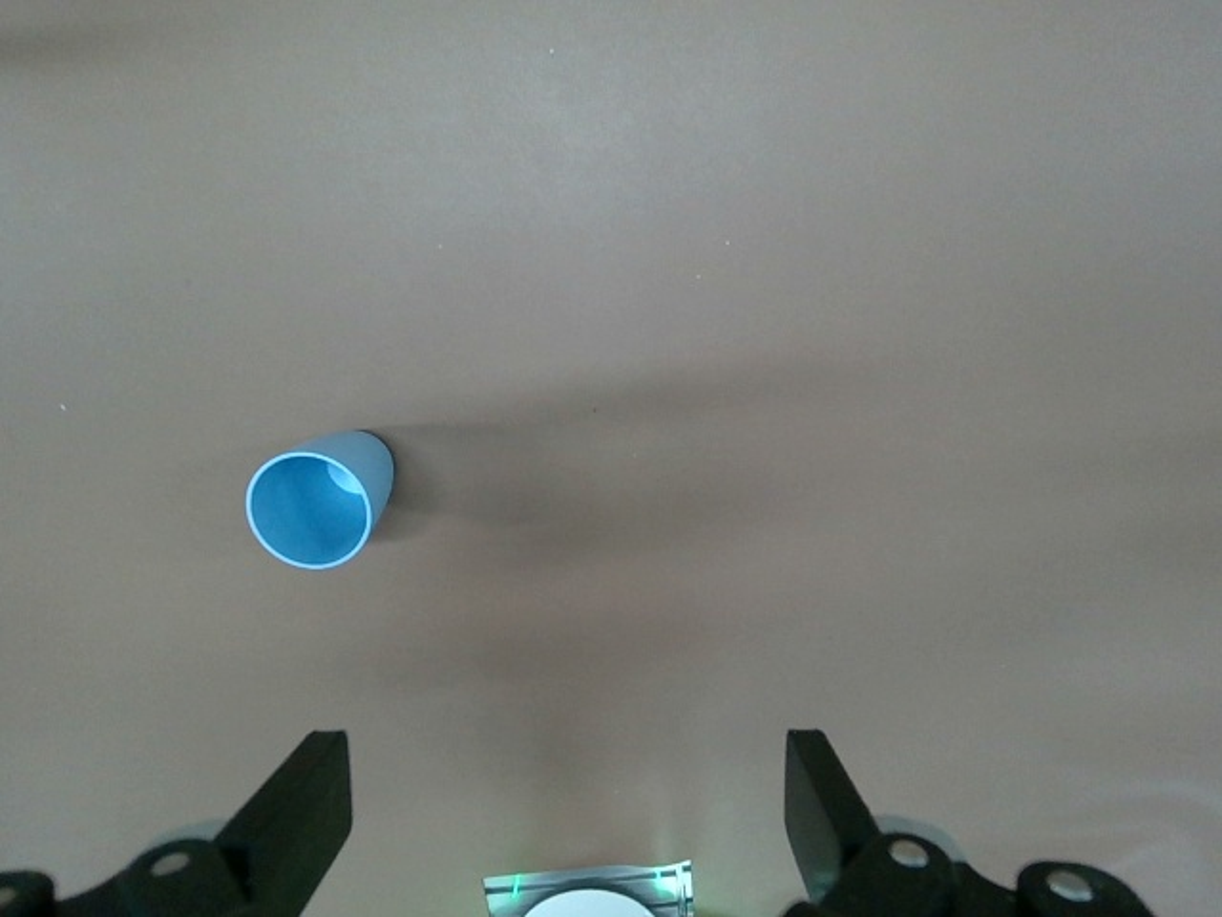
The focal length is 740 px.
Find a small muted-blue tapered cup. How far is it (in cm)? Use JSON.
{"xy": [316, 501], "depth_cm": 53.5}
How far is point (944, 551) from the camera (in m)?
0.604
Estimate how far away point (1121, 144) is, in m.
0.512
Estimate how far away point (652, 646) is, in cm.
62.1
